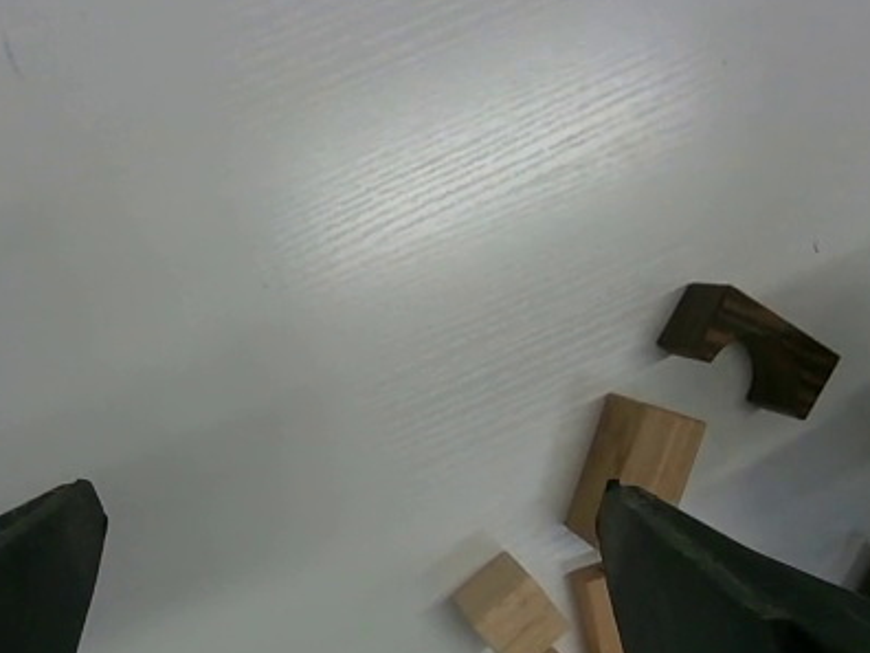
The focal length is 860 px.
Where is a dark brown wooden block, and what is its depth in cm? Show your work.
Pixel: (794, 366)
Opposite edges: (678, 306), (820, 391)
Size in pixels = sqrt((820 - 678)**2 + (391 - 306)**2) = 165 px
Physical size ~ 6.5 cm
Distance = focal length * physical size / size in pixels = 860 * 6.5 / 165 = 33.9 cm
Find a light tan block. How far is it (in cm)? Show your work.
Pixel: (504, 603)
Opposite edges: (477, 575), (545, 650)
Size in pixels = sqrt((545 - 477)**2 + (650 - 575)**2) = 101 px
Physical size ~ 3.9 cm
Distance = focal length * physical size / size in pixels = 860 * 3.9 / 101 = 33.2 cm
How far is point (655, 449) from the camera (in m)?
0.330
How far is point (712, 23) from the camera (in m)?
0.336
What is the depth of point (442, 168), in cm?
32.5
